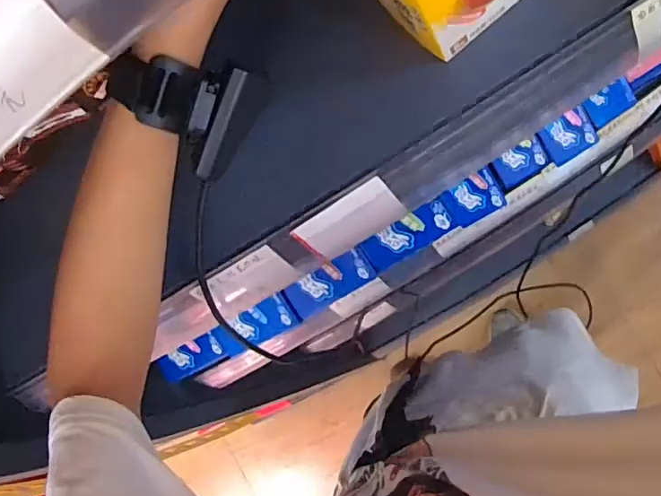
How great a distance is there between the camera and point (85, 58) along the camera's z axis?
103mm

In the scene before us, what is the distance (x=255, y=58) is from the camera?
324 millimetres

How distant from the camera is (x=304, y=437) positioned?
1597 mm

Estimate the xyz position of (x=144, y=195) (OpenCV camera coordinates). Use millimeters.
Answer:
(-99, -24, 281)

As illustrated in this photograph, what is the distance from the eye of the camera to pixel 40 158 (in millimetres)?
438

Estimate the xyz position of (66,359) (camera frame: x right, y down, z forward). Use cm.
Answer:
(-15.4, 7.2, 29.6)

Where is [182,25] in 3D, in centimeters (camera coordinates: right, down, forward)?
(-7.7, -10.7, 25.6)

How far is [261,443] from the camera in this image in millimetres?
1608

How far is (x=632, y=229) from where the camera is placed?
4.016ft

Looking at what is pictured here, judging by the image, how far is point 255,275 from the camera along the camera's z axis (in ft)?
1.203

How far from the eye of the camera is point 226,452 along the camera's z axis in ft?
5.377

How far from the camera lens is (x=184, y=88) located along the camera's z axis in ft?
0.901
